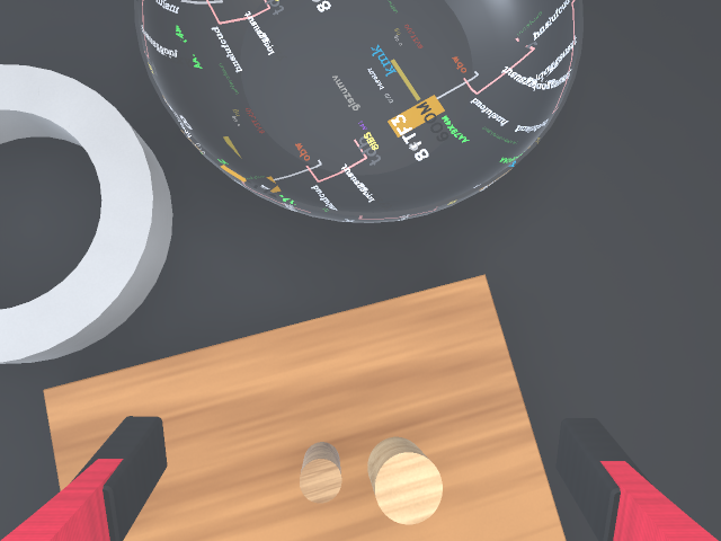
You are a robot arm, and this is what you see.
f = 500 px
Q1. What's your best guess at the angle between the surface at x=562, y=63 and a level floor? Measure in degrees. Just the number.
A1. 81

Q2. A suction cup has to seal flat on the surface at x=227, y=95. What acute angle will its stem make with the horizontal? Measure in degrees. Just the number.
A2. 59

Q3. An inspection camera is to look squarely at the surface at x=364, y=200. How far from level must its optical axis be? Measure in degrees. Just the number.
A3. 51

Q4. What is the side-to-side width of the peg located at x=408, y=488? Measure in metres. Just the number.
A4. 0.021

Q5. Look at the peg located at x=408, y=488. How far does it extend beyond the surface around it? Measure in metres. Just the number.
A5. 0.029

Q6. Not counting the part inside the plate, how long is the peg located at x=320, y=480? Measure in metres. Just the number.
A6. 0.029

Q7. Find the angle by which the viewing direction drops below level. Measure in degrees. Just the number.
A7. 80

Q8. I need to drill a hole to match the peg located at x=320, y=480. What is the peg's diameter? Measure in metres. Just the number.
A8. 0.013

